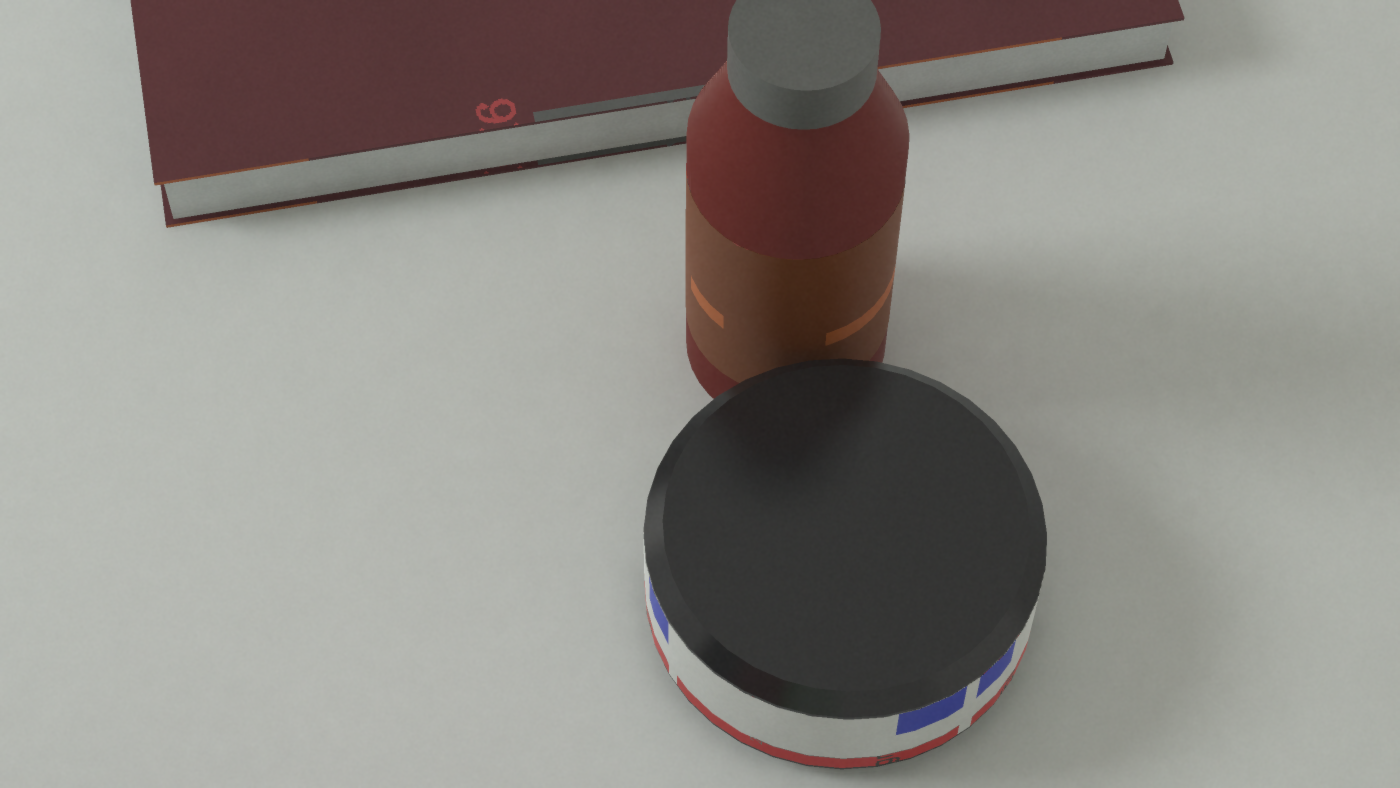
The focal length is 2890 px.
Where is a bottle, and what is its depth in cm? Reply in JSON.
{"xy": [792, 193], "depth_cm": 58.0}
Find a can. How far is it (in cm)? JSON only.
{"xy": [842, 562], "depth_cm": 60.0}
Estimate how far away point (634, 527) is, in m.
0.643
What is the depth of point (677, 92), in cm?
68.0
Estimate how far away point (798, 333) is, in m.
0.621
